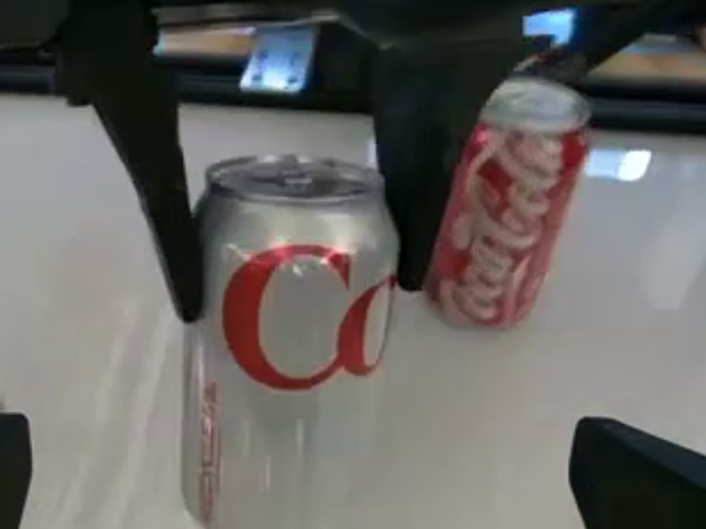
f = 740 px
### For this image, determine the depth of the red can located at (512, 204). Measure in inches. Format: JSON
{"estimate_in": 15.0}

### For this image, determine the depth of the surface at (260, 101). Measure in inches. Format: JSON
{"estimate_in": 24.7}

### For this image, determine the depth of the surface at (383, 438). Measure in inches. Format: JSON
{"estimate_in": 14.3}

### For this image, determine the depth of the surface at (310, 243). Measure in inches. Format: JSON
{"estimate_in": 7.5}

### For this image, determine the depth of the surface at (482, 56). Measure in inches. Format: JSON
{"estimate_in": 8.3}

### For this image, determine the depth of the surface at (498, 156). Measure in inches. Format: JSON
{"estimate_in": 14.6}

